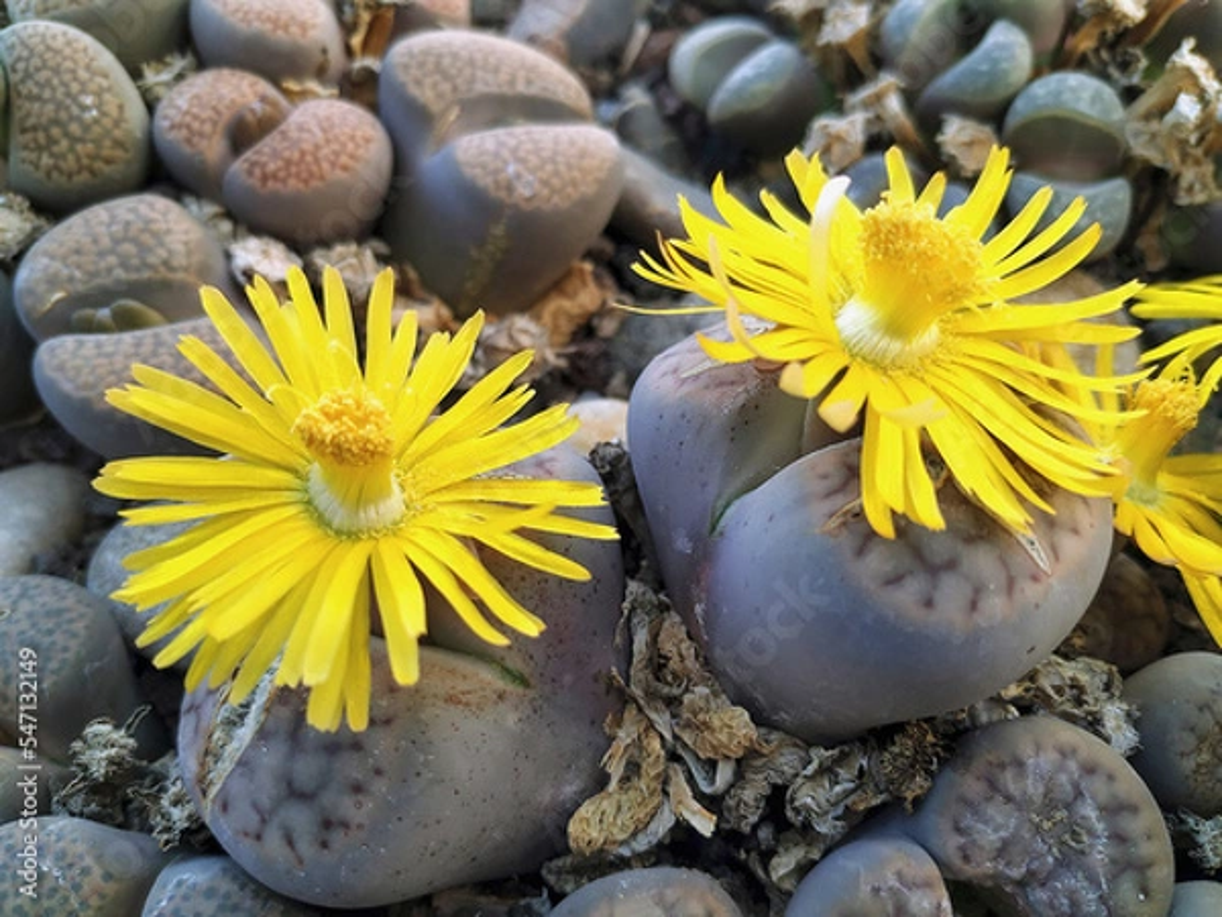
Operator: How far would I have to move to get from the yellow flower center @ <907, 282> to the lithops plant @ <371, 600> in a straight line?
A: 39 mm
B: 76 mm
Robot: A
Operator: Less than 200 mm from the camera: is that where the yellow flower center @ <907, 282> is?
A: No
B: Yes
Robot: B
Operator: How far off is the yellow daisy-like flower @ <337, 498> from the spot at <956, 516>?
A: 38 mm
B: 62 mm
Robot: A
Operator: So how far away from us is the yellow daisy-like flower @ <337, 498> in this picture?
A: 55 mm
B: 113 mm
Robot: B
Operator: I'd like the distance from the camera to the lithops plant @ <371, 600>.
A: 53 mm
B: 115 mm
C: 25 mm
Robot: B
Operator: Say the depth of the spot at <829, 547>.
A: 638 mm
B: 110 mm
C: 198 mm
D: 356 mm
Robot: B
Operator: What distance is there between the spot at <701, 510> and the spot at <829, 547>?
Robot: 12 mm.
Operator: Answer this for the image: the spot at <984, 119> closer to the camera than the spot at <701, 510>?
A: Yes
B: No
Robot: B
